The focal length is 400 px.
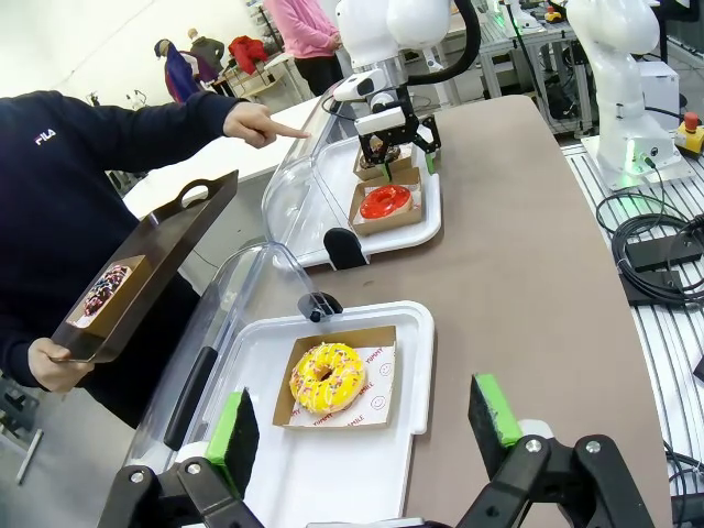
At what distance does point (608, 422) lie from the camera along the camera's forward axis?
0.319 meters

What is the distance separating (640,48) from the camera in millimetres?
512

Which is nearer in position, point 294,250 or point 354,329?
point 354,329

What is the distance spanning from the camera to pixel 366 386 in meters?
0.456

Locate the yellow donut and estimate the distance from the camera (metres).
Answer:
[327, 377], 0.475 metres

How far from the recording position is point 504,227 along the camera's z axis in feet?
1.886

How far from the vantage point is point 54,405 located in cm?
224.0

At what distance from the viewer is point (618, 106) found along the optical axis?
63.4 cm

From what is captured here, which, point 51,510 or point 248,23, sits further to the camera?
point 248,23

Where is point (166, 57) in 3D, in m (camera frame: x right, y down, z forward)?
(-1.792, -2.055, 3.206)

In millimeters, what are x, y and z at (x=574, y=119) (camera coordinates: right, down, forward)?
(1387, -928, 2077)

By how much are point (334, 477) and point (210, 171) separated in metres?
1.273

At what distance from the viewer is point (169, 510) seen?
0.278ft

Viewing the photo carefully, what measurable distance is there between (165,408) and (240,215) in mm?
1300

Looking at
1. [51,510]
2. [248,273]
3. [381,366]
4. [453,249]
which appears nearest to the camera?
[248,273]

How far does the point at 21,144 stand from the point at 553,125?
258.2 centimetres

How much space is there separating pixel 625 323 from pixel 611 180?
0.499 meters

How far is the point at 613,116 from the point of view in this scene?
2.168ft
